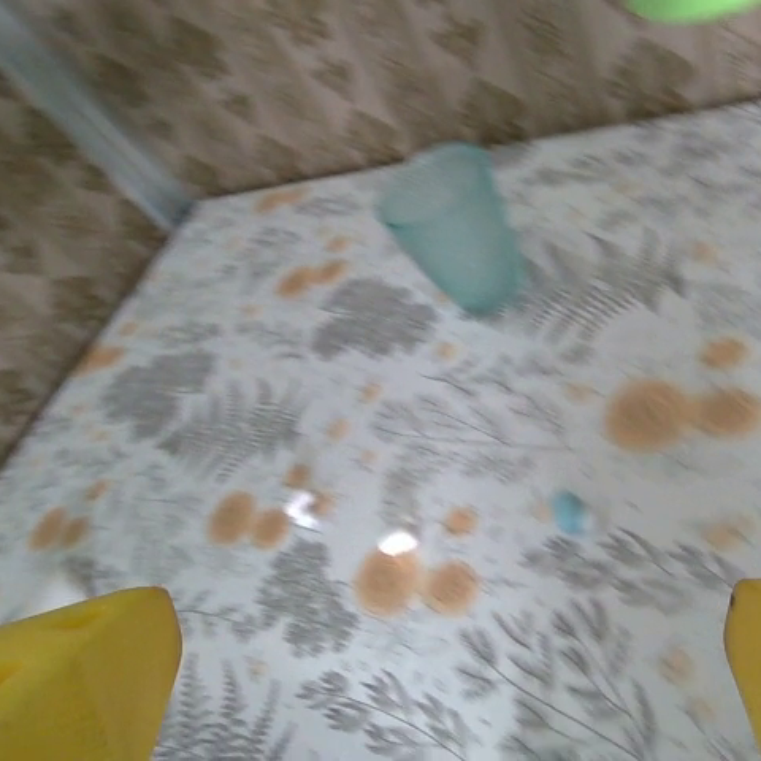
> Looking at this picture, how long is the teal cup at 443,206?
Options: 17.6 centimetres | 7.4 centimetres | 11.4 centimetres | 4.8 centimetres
11.4 centimetres
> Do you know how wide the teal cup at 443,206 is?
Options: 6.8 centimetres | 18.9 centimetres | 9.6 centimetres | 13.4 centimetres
6.8 centimetres
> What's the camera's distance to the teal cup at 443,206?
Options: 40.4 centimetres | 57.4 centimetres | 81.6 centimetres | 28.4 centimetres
40.4 centimetres
